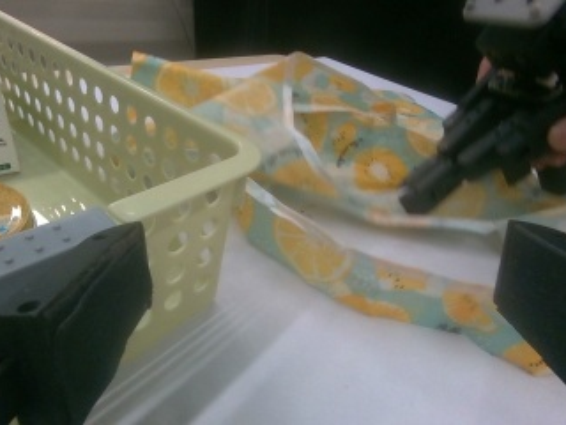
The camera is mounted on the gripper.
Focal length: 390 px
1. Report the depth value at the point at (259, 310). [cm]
19.1
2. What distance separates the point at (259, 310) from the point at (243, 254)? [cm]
4.2
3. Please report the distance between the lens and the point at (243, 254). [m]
0.223
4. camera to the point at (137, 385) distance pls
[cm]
15.0
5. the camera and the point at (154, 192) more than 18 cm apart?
no
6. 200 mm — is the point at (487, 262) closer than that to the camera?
no
